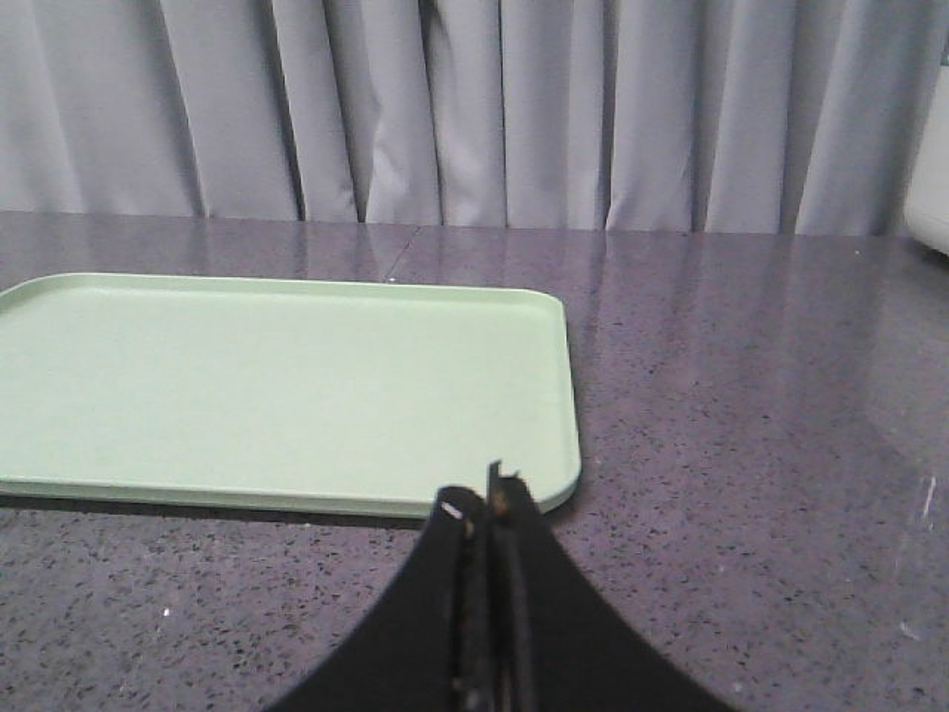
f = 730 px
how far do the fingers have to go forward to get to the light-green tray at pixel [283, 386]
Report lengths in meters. 0.257
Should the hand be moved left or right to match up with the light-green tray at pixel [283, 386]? left
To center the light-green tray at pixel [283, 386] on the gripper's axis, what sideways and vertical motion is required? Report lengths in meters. 0.104 to the left; 0.089 down
